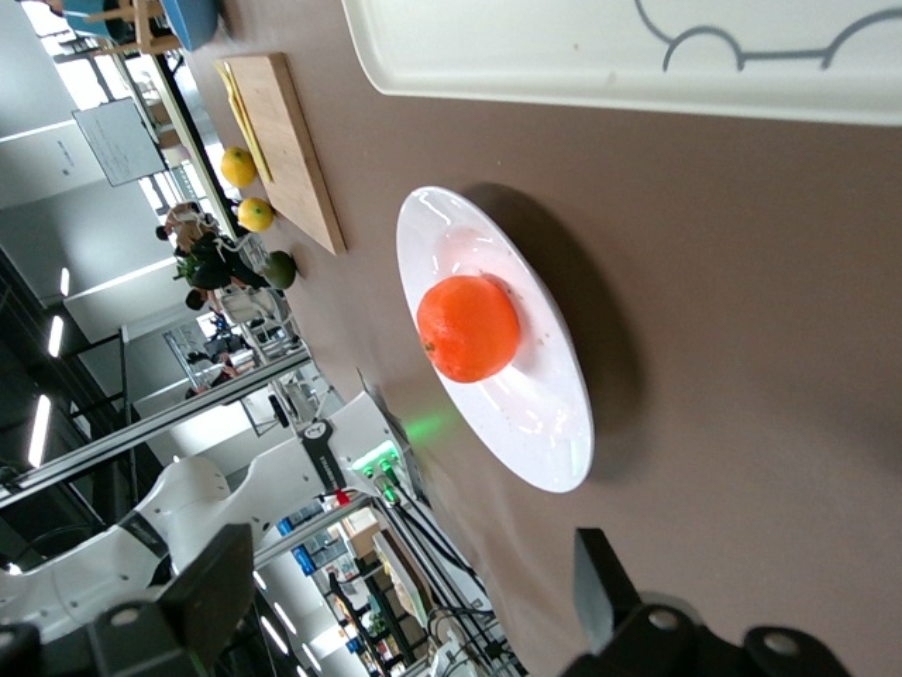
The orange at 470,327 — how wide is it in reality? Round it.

7 cm

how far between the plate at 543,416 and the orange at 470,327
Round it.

9 cm

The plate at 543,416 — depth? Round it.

38 cm

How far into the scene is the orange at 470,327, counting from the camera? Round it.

34 cm

